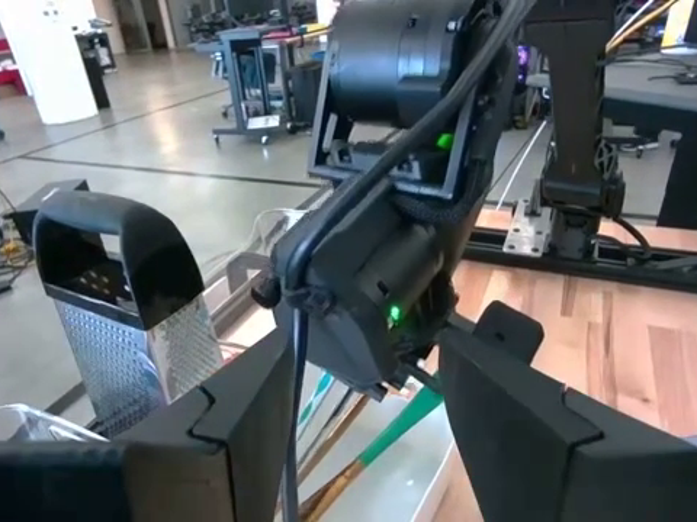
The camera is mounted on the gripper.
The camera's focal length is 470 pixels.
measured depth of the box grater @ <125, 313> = 286 mm.
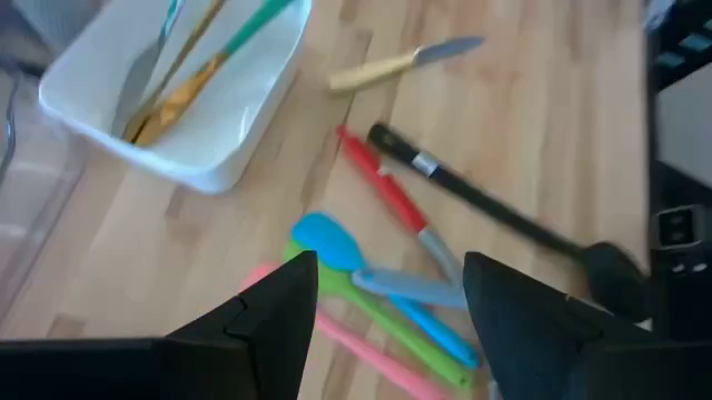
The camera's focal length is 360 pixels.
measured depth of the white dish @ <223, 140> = 339 mm.
